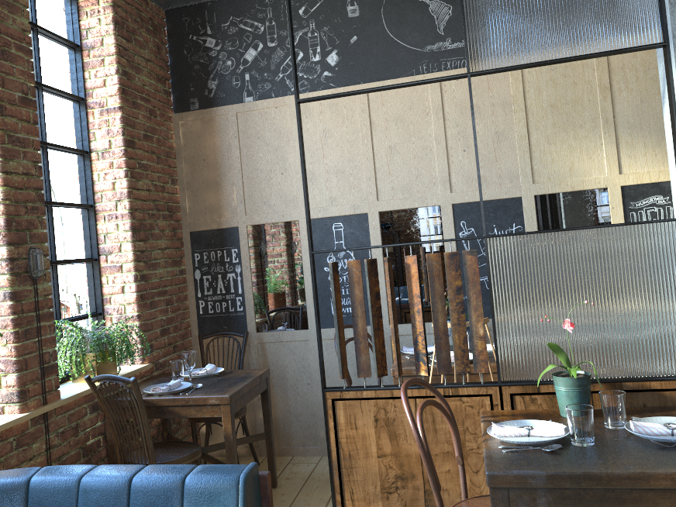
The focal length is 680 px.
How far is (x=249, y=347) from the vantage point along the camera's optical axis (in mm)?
4870

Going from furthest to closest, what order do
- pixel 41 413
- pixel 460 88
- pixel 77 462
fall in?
pixel 460 88 > pixel 77 462 > pixel 41 413

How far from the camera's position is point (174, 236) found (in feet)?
15.7

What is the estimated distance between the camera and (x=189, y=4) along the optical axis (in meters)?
4.88

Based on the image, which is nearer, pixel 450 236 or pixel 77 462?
pixel 77 462

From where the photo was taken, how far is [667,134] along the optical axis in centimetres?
284

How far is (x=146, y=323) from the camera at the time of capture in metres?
4.23

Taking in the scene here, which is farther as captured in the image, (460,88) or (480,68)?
(460,88)

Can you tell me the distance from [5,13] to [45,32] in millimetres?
808

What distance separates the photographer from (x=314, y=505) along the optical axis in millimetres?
3901

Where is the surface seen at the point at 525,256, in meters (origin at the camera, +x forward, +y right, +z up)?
(2.84, 0.75, -0.01)

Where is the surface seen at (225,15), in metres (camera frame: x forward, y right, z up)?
(4.85, -0.82, 1.72)

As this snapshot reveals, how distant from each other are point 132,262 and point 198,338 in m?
0.98

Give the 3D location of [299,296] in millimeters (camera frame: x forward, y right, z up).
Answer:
(4792, -270, -301)

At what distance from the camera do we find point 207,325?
4.92 meters

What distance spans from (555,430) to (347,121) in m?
2.82

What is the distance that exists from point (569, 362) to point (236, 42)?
331cm

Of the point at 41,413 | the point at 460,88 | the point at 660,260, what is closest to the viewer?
the point at 660,260

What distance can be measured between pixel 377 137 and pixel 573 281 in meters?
2.16

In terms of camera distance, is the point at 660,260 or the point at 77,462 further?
the point at 77,462

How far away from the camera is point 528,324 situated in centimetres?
284

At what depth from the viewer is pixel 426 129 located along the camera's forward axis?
15.1 feet

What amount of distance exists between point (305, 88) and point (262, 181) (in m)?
0.71
